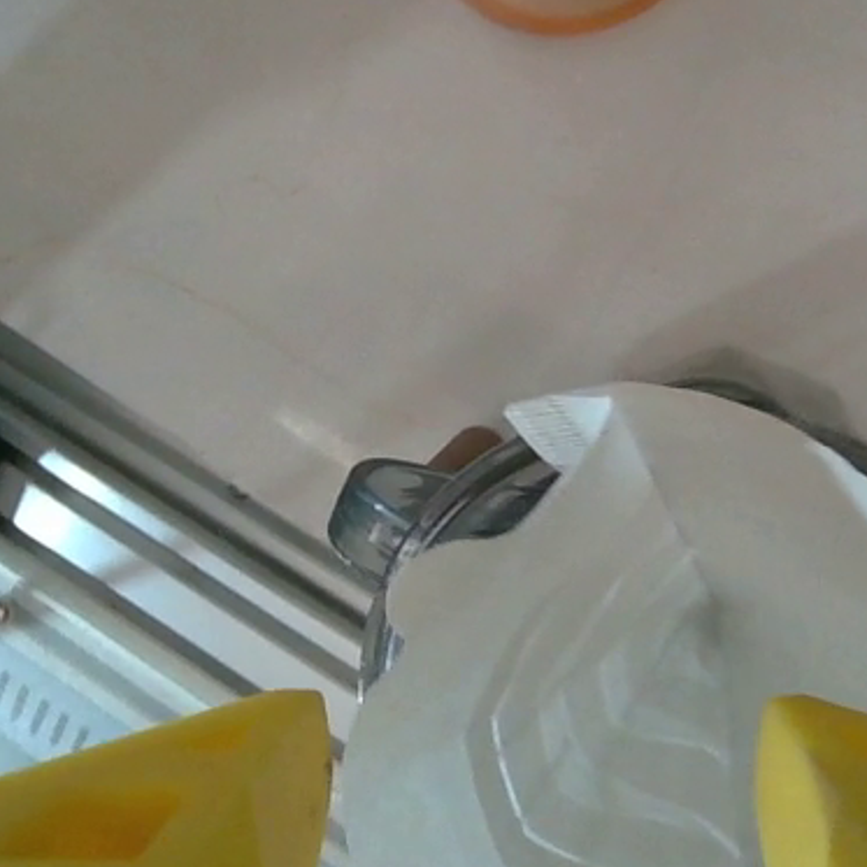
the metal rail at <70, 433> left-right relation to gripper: left
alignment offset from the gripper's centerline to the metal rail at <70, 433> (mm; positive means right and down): (-190, 102)
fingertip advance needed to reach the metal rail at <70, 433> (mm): 253
